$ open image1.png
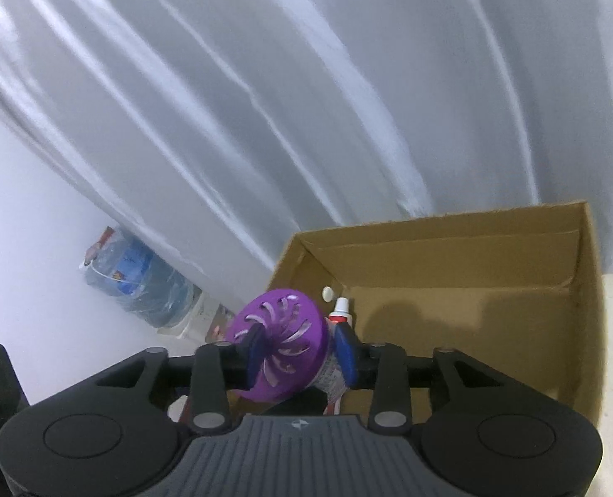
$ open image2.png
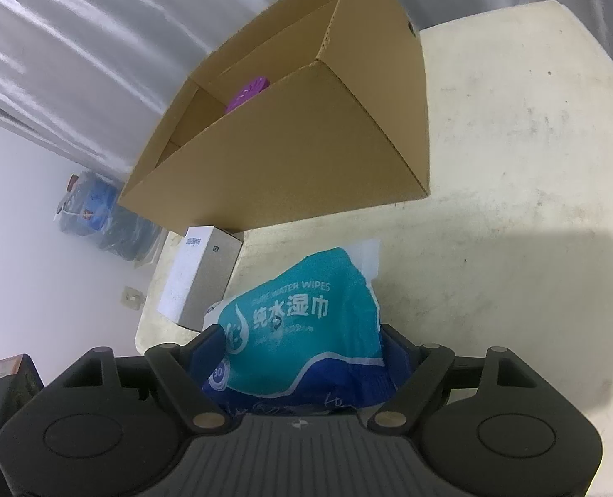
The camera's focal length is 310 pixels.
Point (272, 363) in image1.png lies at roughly 12.6 centimetres from the camera.
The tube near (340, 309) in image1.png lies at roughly 35.7 centimetres from the camera.
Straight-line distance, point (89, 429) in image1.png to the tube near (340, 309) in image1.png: 32.7 centimetres.
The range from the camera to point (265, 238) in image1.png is 59.7 centimetres.
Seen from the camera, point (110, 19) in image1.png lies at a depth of 30.9 centimetres.
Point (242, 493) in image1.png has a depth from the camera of 3.6 centimetres.
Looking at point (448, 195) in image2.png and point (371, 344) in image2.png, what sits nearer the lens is point (371, 344) in image2.png.
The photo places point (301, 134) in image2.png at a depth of 13.9 centimetres.
